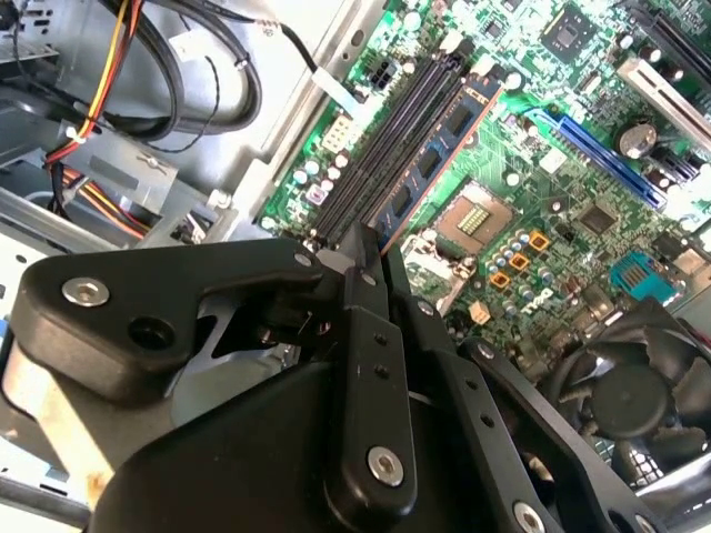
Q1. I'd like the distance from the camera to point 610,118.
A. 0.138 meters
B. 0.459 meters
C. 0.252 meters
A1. C

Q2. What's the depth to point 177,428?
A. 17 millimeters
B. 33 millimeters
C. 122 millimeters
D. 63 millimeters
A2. D

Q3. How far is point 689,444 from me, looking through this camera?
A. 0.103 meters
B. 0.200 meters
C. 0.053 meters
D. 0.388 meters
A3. B

